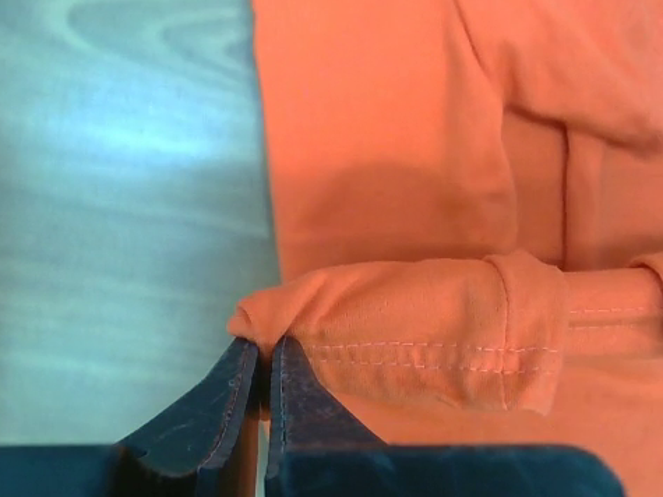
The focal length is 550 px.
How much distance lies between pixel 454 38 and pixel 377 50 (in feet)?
0.090

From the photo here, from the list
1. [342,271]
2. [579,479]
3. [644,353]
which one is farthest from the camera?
[644,353]

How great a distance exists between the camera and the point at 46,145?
0.196m

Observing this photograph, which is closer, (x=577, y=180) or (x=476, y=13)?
(x=476, y=13)

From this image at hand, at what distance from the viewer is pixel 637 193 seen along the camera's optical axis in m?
0.226

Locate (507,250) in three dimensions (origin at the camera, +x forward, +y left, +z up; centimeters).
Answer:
(21.7, -6.8, -0.1)

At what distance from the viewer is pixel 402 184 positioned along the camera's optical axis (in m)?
0.210

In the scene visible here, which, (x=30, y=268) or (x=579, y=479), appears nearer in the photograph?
(x=579, y=479)

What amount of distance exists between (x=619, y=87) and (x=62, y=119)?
0.662ft

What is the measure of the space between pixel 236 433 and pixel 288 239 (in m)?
0.132

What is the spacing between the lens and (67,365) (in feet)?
0.680

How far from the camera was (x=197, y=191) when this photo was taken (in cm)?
20.7

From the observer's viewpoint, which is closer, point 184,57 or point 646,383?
point 184,57

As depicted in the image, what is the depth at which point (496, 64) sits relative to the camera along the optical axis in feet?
0.670

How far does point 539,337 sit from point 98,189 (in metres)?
0.160

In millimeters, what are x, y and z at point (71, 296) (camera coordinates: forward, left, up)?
(204, 101, -19)

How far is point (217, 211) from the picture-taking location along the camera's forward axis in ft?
0.688

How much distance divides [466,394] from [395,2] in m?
0.138

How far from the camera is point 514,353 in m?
0.154

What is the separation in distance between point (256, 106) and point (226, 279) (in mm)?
67

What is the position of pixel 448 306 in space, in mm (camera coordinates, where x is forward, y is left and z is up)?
(152, -32, -16)

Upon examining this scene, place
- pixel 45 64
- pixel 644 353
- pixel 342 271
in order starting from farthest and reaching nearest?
pixel 45 64 > pixel 644 353 > pixel 342 271

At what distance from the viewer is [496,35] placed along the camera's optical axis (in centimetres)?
20.1
